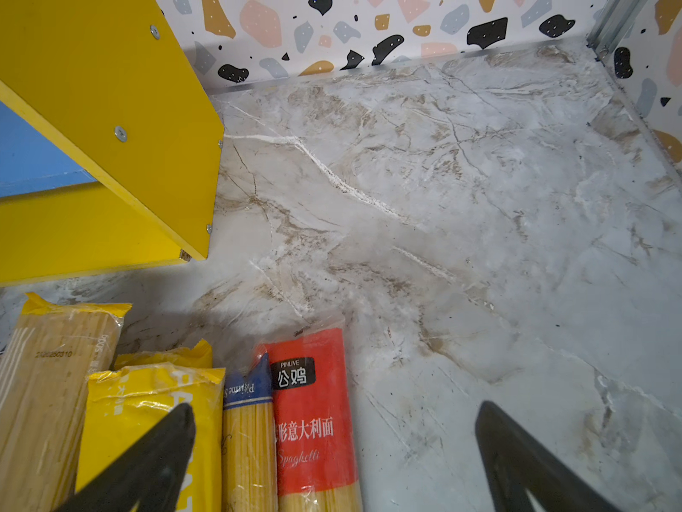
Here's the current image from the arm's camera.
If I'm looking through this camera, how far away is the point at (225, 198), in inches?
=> 14.2 in
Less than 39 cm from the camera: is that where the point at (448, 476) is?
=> Yes
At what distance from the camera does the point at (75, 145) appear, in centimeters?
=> 17.9 cm
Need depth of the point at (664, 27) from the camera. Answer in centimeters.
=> 36.7 cm
